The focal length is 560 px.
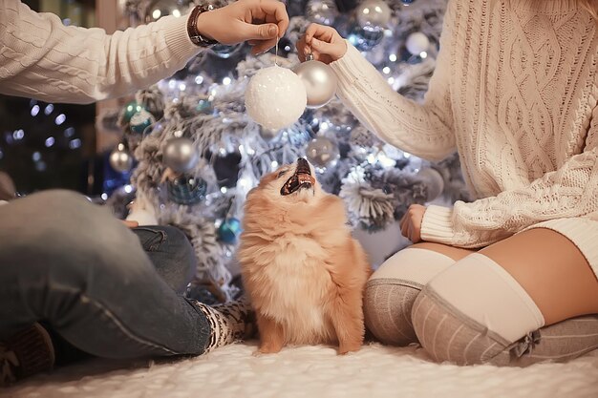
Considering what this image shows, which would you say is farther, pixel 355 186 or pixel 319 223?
pixel 355 186

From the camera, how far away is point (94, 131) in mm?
2180

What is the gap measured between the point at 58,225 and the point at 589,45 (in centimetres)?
95

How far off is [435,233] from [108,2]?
1.55 meters

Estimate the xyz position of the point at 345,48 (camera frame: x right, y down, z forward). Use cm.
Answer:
(10, -32, 118)

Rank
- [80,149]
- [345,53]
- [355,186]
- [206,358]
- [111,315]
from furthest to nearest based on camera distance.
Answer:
[80,149], [355,186], [345,53], [206,358], [111,315]

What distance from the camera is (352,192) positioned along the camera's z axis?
147cm

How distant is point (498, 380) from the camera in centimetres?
77

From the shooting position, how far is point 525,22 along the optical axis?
111cm

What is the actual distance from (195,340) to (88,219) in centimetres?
34

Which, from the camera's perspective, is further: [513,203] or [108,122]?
[108,122]

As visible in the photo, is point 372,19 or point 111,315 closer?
point 111,315

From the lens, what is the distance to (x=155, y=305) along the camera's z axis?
74cm

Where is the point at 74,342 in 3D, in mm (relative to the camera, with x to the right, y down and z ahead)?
(-290, 185, 731)

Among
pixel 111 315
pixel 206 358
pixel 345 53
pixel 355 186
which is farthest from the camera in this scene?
pixel 355 186

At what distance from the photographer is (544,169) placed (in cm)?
109

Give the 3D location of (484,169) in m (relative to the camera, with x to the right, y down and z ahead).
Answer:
(0.37, -0.06, 1.12)

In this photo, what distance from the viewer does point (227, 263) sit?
1590 millimetres

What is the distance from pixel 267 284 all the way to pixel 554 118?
0.62m

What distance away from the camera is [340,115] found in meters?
1.50

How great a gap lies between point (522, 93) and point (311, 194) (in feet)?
1.53

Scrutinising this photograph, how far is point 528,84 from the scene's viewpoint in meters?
1.11

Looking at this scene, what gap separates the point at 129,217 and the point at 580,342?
44.3 inches
